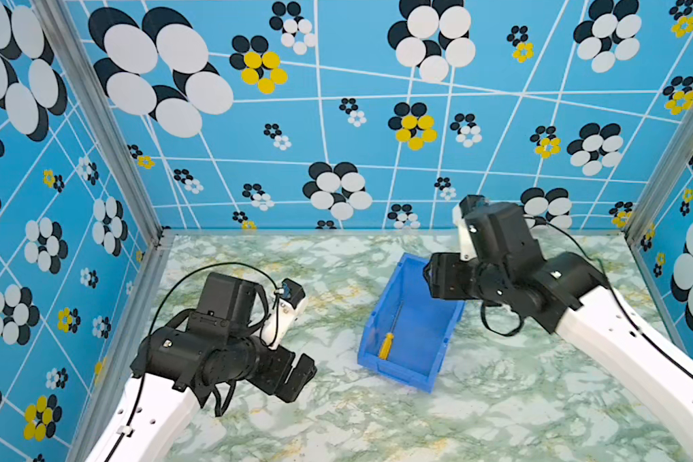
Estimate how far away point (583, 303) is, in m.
0.516
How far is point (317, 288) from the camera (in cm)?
111.8
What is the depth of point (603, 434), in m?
0.903
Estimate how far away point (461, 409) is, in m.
0.935
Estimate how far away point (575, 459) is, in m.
0.880
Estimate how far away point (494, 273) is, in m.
0.621
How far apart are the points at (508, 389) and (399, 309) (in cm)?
27.2
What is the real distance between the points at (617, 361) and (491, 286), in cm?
17.0
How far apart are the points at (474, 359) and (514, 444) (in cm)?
18.0
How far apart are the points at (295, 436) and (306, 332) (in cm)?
22.3
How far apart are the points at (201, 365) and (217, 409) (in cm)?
11.9
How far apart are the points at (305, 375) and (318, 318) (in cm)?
39.4
